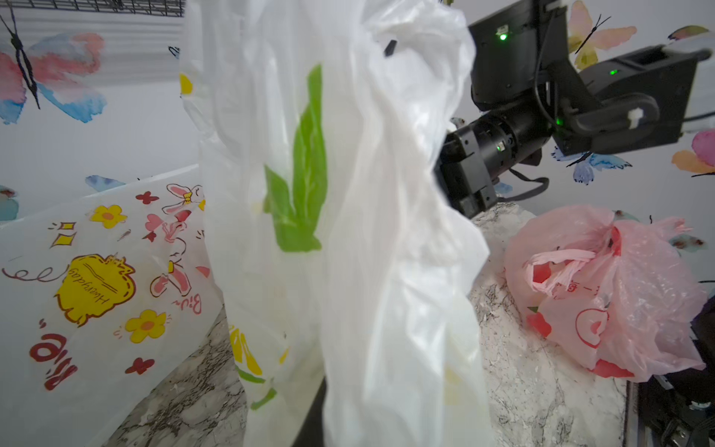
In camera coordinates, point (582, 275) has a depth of 33.4 centimeters.
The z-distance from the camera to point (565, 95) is 18.3 centimeters.
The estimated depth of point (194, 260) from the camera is 30.0 centimeters.
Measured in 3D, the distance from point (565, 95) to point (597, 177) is 55.2 centimeters.
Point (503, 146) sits 19.5 centimeters from the camera.
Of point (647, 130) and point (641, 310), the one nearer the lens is point (647, 130).
